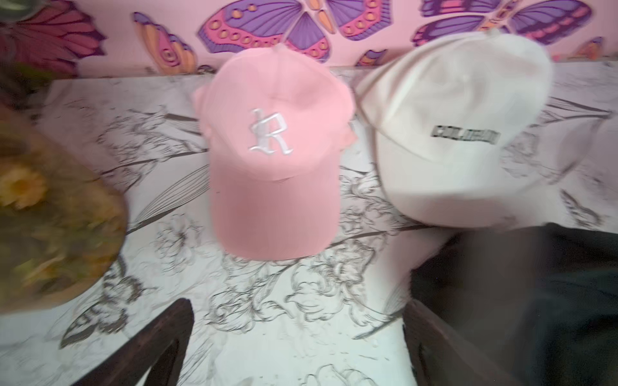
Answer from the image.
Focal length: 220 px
Which of the image's two halves, right or left, should you print if you want the black fabric near (522, 288) in the print?
Answer:
right
If this photo were printed mirror-reversed across a two-page spread, which page would the black fabric near (522, 288) be on, left or right?
Answer:
left
